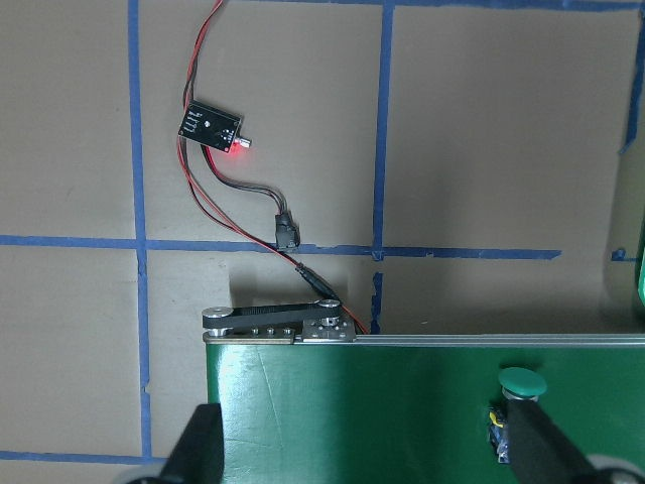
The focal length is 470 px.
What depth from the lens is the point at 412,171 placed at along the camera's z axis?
1.527 ft

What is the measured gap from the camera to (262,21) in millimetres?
445

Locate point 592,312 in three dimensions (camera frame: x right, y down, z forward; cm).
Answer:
(27.7, 7.1, 48.5)

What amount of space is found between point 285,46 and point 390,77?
4.13 inches

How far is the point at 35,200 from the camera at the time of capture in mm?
471

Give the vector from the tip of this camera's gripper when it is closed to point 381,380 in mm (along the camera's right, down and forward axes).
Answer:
(38, 65, 260)

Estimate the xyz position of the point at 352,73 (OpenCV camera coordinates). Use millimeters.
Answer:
(26, -165, 452)

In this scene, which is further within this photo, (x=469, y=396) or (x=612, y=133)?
(x=612, y=133)

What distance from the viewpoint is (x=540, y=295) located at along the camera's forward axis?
0.483m

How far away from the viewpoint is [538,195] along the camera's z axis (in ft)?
1.536

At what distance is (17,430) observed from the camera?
20.01 inches

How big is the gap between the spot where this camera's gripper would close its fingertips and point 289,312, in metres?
0.276

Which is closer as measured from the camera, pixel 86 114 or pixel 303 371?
pixel 303 371

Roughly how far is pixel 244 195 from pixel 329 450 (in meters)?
0.256

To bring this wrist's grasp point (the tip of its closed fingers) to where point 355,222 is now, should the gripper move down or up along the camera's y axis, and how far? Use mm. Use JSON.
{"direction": "up", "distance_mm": 79}

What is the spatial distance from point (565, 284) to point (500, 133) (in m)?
0.170

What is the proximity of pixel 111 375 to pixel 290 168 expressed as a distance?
291mm

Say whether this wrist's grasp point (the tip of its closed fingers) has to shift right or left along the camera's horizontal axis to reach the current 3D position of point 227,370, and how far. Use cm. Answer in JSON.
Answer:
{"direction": "left", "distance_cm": 10.0}

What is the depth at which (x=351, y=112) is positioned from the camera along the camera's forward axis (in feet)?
1.500

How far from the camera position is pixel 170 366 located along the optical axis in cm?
49.6

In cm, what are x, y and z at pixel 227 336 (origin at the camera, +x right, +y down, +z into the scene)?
(-8.8, 8.3, 41.9)

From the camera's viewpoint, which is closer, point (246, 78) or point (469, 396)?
point (469, 396)

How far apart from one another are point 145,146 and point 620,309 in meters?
0.512

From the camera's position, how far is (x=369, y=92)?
45.4 centimetres

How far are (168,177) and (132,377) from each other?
0.216 metres
